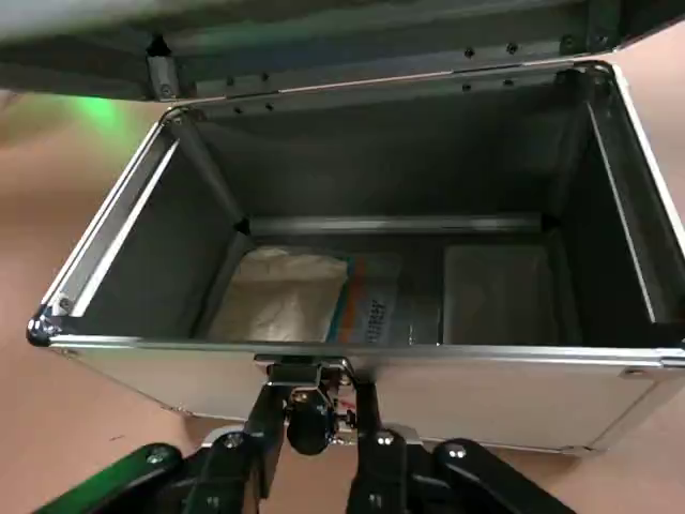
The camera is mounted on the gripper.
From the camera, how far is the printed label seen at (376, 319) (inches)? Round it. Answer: The distance between the lens and the printed label seen at (376, 319) is 11 inches.
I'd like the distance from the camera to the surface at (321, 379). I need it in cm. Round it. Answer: Measured from the camera, the surface at (321, 379) is 14 centimetres away.
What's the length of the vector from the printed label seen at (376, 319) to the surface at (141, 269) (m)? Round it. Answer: The distance from the printed label seen at (376, 319) to the surface at (141, 269) is 0.14 metres.
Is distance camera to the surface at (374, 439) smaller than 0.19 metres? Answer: yep
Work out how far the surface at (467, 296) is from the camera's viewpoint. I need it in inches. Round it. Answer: The range from the camera to the surface at (467, 296) is 11 inches.
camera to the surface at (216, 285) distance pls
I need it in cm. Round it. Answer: Seen from the camera, the surface at (216, 285) lies at a depth of 30 centimetres.
